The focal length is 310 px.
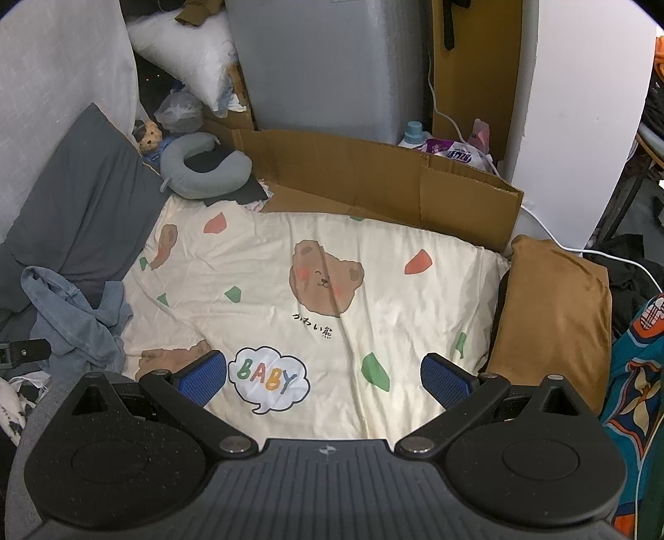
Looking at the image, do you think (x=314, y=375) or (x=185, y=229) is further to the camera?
(x=185, y=229)

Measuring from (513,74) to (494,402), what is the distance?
94.1 centimetres

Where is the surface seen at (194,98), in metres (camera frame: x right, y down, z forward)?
(-0.429, -0.567, 0.771)

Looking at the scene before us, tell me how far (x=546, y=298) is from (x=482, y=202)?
26.3 cm

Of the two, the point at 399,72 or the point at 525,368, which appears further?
the point at 399,72

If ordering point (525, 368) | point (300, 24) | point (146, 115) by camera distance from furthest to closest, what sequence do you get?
point (146, 115) > point (300, 24) > point (525, 368)

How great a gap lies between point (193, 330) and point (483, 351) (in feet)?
2.15

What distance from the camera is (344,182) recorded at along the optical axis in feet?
2.80

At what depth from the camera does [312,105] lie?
2.453 ft

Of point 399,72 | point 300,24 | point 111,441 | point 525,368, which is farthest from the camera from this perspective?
point 399,72

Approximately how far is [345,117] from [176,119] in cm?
54.0

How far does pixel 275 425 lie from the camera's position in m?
0.53

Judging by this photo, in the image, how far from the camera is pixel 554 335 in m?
0.44

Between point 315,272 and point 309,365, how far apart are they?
9.39 inches

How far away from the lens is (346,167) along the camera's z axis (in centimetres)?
80.6

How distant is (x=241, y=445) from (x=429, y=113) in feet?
3.62

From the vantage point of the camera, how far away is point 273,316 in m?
0.69

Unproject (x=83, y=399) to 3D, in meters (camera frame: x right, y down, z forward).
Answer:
(-0.072, 0.035, 0.062)

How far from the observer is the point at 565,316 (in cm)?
44.7

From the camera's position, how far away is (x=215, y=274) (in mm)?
777

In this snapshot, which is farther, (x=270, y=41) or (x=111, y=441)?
(x=270, y=41)

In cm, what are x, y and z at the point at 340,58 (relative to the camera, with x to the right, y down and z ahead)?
(2.5, -53.2, 59.9)

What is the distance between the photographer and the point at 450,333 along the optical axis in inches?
23.15
